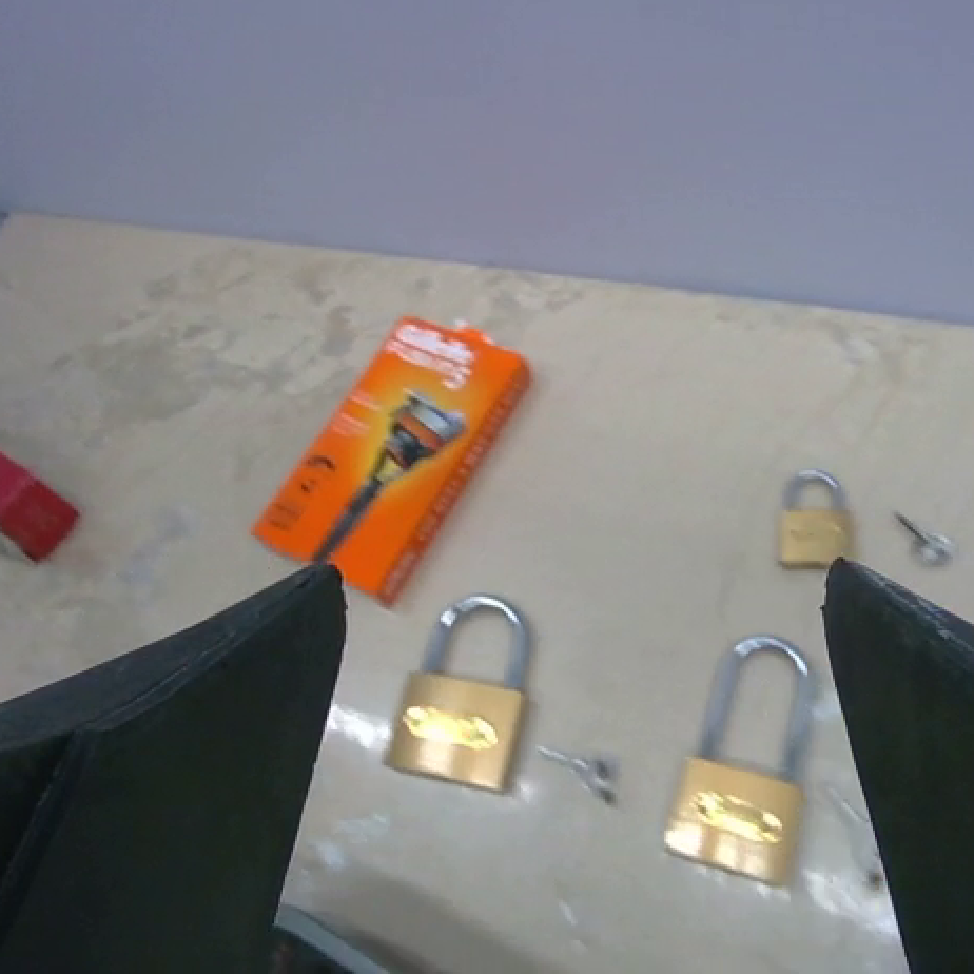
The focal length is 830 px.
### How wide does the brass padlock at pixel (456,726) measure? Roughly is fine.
7 cm.

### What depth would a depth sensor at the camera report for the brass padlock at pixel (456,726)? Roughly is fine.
43 cm.

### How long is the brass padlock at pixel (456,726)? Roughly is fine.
10 cm.

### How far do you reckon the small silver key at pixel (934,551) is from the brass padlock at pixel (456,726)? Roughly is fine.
27 cm.

